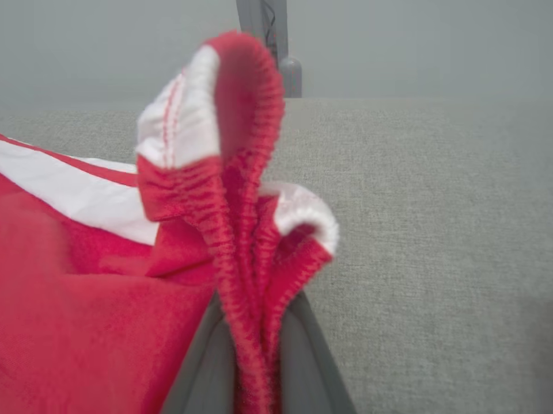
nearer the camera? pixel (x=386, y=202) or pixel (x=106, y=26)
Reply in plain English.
Between pixel (x=386, y=202) and pixel (x=106, y=26), the one more in the foreground is pixel (x=386, y=202).
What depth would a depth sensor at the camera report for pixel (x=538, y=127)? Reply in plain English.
Pixel (x=538, y=127) is at a depth of 19.9 centimetres.
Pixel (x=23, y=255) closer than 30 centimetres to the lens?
Yes.
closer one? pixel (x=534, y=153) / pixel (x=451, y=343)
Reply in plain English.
For pixel (x=534, y=153) versus pixel (x=451, y=343), closer to the camera is pixel (x=451, y=343).
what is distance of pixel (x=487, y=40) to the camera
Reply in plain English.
The depth of pixel (x=487, y=40) is 40.2 centimetres.
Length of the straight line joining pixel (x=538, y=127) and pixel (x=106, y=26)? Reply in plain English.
In the real scene, pixel (x=538, y=127) and pixel (x=106, y=26) are separated by 55.2 centimetres, point to point.
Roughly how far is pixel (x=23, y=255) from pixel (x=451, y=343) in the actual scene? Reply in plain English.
Pixel (x=23, y=255) and pixel (x=451, y=343) are 22.0 centimetres apart.
